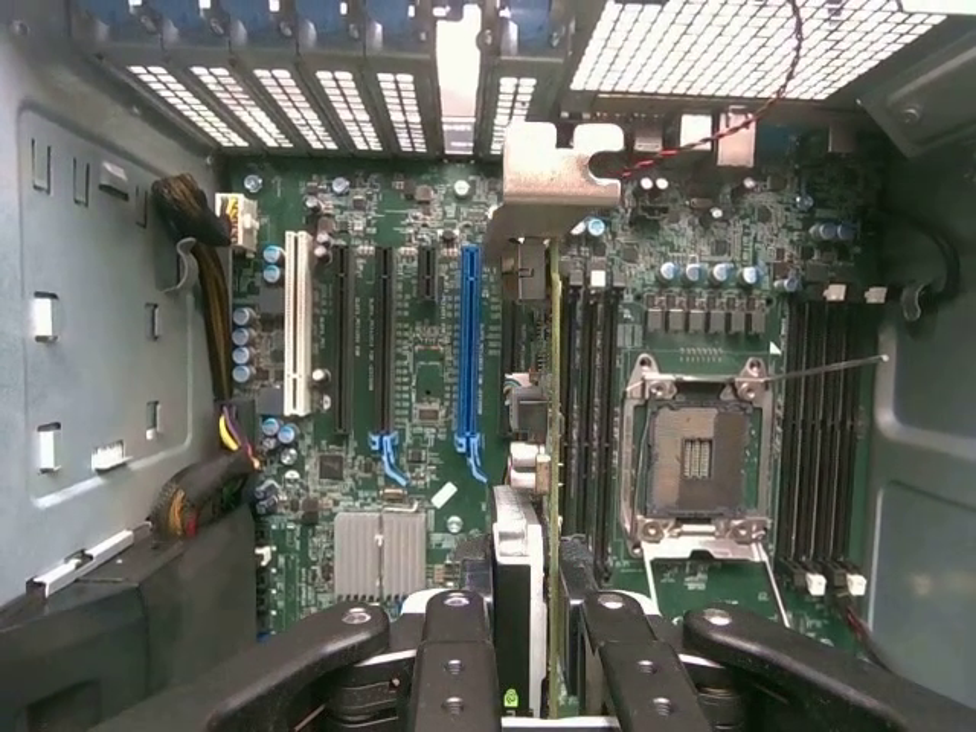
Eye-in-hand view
Which is farther from the spot the photo was taken from, the motherboard at (412, 382) or the gpu at (519, 595)? Answer in a sentence.
Answer: That would be the motherboard.
Find the distance between the motherboard at (412, 382) and the empty processor socket at (694, 456). Roughly is fine. Answer in a sentence.
Answer: I get 0.15 metres.
How far does the empty processor socket at (694, 456) lie from the point of view of this shot? Roughly is fine. Tell me briefly.
Answer: 0.30 metres or so.
The empty processor socket at (694, 456): how wide? Roughly is fine. Tell me briefly.
Answer: Roughly 0.05 metres.
